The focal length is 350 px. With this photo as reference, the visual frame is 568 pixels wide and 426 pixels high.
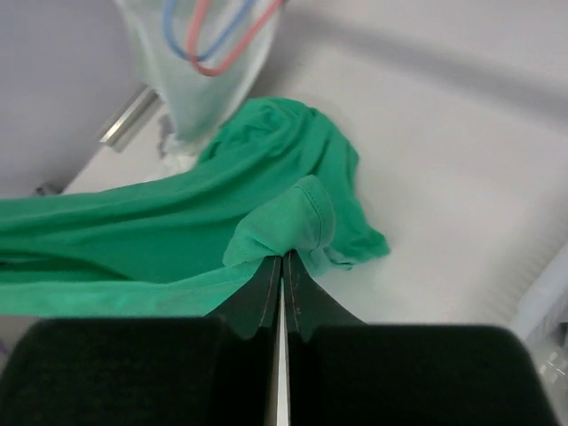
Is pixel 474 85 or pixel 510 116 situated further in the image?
pixel 474 85

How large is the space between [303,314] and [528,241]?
378 millimetres

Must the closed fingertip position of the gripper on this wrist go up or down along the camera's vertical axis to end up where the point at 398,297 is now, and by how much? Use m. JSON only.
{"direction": "down", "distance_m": 0.071}

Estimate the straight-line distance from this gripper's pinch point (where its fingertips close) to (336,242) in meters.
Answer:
0.25

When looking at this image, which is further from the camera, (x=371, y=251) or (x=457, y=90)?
(x=457, y=90)

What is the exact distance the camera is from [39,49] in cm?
56.7

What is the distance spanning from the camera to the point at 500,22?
47.7 cm

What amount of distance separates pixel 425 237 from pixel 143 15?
0.38 m

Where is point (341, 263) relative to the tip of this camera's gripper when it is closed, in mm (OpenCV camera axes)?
(66, 35, 252)

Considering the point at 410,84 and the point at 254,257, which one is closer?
the point at 254,257

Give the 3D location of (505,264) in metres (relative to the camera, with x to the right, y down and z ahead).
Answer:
(0.231, 0.050, 0.360)

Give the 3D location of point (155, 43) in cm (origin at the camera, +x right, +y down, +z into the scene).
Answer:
(-13.3, -18.0, 35.3)

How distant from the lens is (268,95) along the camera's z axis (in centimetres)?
57.3

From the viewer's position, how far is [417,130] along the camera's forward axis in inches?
17.93

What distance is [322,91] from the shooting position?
53.7 cm

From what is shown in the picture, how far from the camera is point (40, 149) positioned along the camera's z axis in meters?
0.65

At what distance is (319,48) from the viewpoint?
22.67 inches

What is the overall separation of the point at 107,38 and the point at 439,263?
26.47 inches

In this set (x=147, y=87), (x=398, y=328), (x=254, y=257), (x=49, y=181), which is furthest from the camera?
(x=49, y=181)

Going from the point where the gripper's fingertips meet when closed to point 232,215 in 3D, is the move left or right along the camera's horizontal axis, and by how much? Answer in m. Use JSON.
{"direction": "left", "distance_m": 0.061}

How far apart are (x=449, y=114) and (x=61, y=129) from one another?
67.6 cm

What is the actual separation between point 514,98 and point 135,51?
0.45 m

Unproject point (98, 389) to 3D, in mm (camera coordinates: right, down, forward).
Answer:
(-17, 15, 31)

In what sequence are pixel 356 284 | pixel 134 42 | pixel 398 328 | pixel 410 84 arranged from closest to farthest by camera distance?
pixel 398 328 → pixel 134 42 → pixel 356 284 → pixel 410 84

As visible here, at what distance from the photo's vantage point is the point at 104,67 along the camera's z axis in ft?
2.14

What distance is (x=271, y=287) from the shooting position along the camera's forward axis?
0.325 feet

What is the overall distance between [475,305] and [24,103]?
747 mm
